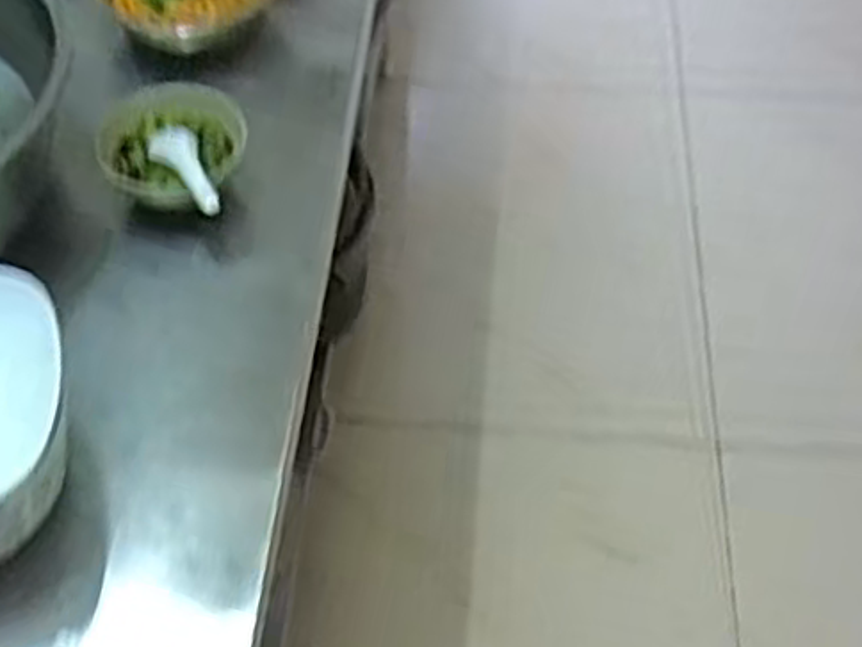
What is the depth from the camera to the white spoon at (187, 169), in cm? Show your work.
Edges: (149, 135), (220, 211)
Physical size parallel to the image plane ≈ 7.8 cm
Apparent size = √((220 - 149)² + (211 - 135)²) = 104 px
Focal length ≈ 1140 px
Depth = focal length · physical size / apparent size = 1140 · 7.8 / 104 = 85.5 cm
